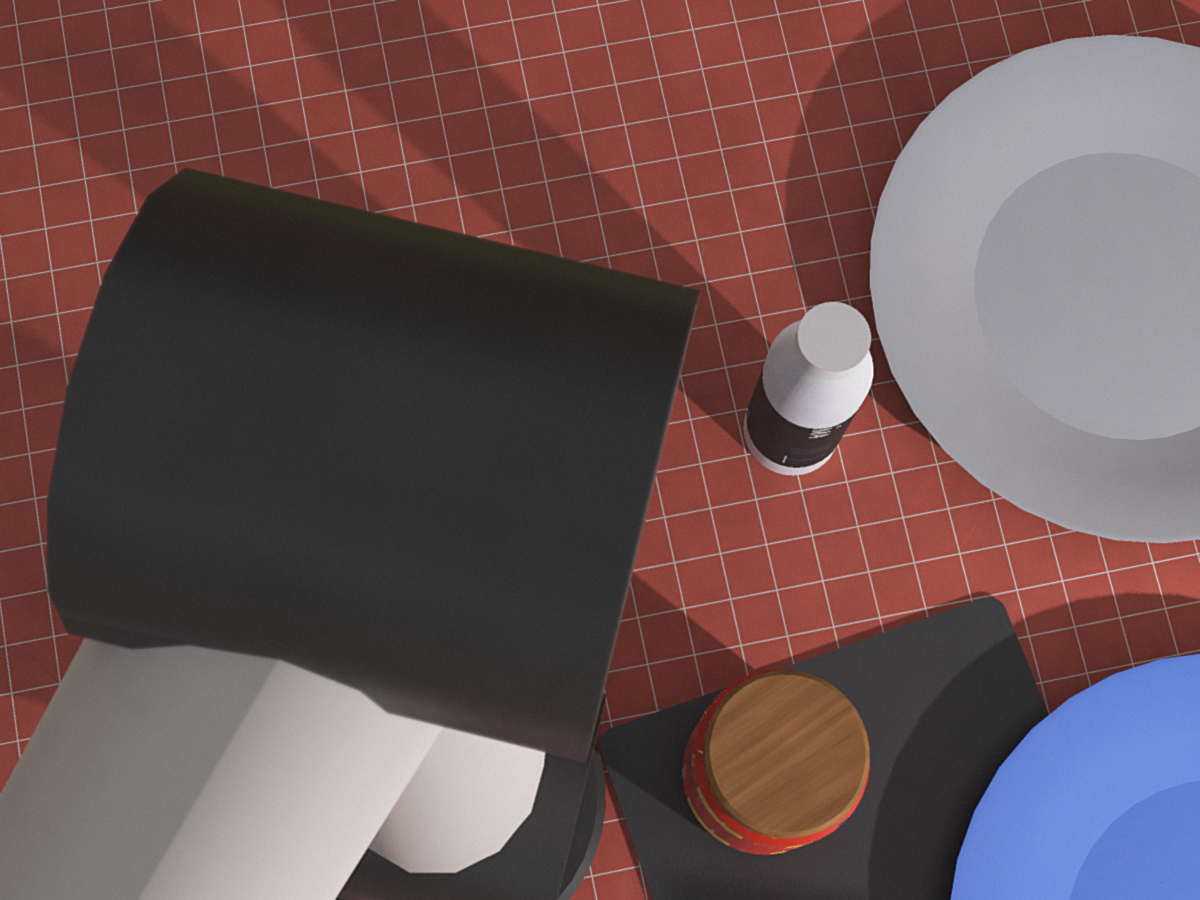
Operator: Find the depth of the jar seen at x=776, y=762. Answer in cm. Digits only.
Robot: 77.2
Operator: For this image, determine the depth of the spot at pixel x=513, y=116. Answer in cm. Digits only.
Robot: 95.3
Operator: 100 cm — is the bottle seen at x=809, y=389 closer than that to the camera? Return a boolean.
Robot: true
Operator: Give me the range from the camera to the spot at pixel x=503, y=387. Answer in cm. Digits only.
Robot: 36.9
